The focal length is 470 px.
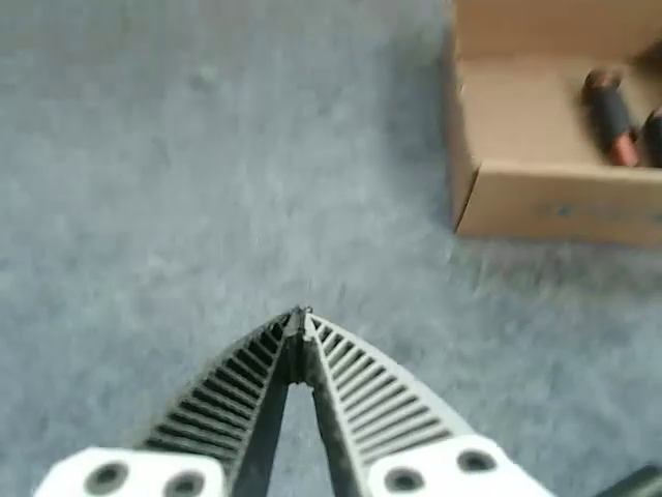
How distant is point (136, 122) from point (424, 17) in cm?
22.2

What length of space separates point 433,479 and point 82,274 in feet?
0.730

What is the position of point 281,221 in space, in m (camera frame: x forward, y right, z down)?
(0.252, -0.027, -0.015)

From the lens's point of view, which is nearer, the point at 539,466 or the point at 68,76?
the point at 539,466

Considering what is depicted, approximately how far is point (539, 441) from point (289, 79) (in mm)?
258

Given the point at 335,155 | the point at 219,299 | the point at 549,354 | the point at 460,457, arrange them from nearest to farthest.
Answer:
the point at 460,457
the point at 549,354
the point at 219,299
the point at 335,155

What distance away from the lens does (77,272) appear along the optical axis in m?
0.241

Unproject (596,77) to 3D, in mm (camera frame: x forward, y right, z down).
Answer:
(282, 160, -103)

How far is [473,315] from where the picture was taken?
218 mm

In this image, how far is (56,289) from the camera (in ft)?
0.774

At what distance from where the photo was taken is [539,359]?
0.205 meters

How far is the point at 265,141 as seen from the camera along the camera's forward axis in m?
0.287

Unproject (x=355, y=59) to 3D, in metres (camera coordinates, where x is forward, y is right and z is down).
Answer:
(0.327, 0.017, -0.132)

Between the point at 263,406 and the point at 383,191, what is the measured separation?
18.3cm

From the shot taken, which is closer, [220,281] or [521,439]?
[521,439]

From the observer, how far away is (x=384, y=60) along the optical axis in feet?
1.066

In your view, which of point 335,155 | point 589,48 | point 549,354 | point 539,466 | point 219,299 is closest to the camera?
point 539,466

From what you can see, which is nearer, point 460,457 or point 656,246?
point 460,457

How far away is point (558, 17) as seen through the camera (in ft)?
0.945

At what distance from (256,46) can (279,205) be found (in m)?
0.151

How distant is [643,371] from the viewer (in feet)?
0.657

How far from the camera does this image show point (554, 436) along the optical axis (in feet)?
0.617

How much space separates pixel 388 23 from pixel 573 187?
0.699ft
